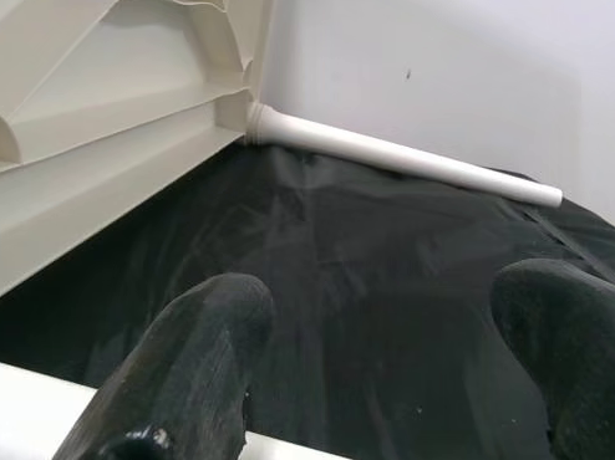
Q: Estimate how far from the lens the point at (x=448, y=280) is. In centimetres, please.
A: 32.5 cm from the camera.
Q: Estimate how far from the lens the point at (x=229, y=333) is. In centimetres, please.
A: 7.7 cm from the camera.
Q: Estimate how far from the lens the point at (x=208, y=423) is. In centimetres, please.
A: 6.8 cm from the camera.
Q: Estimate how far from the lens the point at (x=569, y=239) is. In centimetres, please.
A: 48.1 cm from the camera.
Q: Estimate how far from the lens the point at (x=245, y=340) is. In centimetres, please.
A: 8.4 cm from the camera.
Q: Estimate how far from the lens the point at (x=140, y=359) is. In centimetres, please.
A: 6.8 cm from the camera.
